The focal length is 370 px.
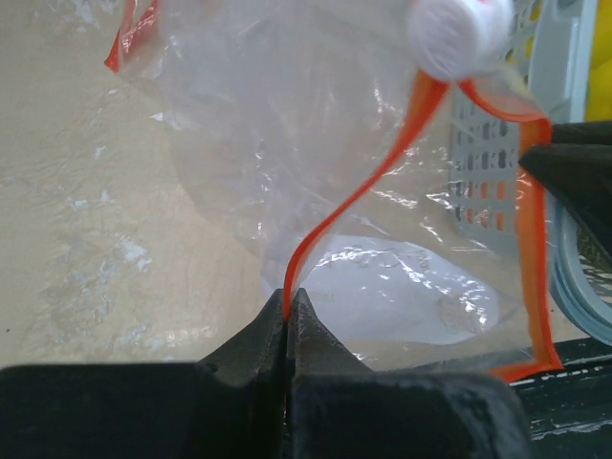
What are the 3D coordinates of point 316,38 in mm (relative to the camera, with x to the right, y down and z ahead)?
(4, -167, 317)

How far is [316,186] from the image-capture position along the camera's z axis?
0.333 m

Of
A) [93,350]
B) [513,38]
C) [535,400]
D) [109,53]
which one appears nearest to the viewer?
[513,38]

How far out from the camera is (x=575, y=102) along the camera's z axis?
186mm

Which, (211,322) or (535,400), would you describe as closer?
(211,322)

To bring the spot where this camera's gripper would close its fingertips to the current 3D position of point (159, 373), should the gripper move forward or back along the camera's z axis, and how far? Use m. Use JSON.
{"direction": "back", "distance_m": 0.116}

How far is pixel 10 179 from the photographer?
309mm

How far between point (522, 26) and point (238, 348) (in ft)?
0.843

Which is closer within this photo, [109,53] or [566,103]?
[566,103]

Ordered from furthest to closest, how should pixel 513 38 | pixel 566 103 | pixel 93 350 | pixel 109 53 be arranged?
pixel 93 350, pixel 109 53, pixel 513 38, pixel 566 103

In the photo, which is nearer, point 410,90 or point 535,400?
point 410,90

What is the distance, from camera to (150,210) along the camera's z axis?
1.069 feet

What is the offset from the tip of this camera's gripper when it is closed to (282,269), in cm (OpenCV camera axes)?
(-1.8, 0.9, 19.7)

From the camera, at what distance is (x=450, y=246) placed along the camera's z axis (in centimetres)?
34.4

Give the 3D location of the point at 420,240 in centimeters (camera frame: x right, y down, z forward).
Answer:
(10.1, 0.7, 34.5)

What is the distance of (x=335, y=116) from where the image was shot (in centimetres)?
32.6

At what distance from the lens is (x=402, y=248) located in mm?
343

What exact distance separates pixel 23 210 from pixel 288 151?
232mm

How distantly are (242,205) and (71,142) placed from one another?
152mm

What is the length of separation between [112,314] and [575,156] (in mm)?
357

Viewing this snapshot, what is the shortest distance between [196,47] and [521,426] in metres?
0.351

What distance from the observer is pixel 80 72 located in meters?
0.306

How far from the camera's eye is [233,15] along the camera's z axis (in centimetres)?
31.2

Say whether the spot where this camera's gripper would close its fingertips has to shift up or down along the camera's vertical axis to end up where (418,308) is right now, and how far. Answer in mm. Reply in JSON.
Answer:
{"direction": "down", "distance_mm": 46}

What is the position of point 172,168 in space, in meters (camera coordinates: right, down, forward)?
(-0.121, -0.056, 0.324)

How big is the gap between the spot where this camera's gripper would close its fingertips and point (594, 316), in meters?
0.168

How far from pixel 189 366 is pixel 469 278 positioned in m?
0.354
